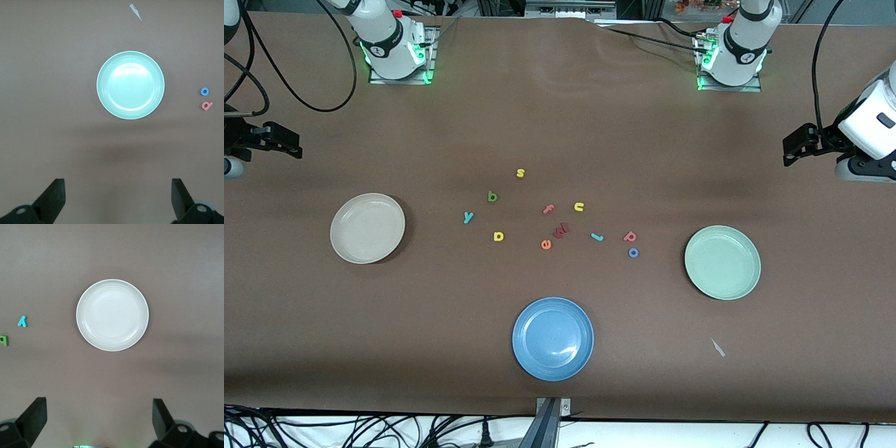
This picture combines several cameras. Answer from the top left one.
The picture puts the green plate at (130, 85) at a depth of 0.55 m.
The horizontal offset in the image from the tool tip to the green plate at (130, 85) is 0.01 m right.
